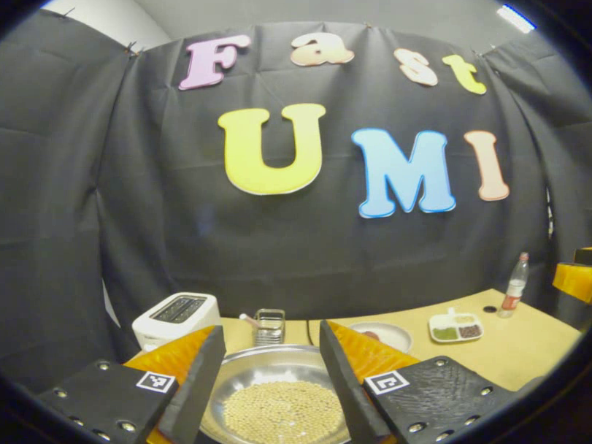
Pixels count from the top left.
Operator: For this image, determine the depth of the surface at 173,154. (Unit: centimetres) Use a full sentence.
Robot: The distance between the lens and the surface at 173,154 is 68.8 cm.
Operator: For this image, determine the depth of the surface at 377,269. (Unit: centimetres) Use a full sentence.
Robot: The distance between the lens and the surface at 377,269 is 72.6 cm.
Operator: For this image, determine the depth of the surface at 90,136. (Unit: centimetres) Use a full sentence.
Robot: The distance between the lens and the surface at 90,136 is 56.8 cm.
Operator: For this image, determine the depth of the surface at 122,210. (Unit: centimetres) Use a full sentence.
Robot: The distance between the lens and the surface at 122,210 is 67.6 cm.
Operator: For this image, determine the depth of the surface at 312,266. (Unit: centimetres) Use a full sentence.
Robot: The distance between the lens and the surface at 312,266 is 72.6 cm.
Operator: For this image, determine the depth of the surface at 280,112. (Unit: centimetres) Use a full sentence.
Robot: The distance between the lens and the surface at 280,112 is 69.8 cm.
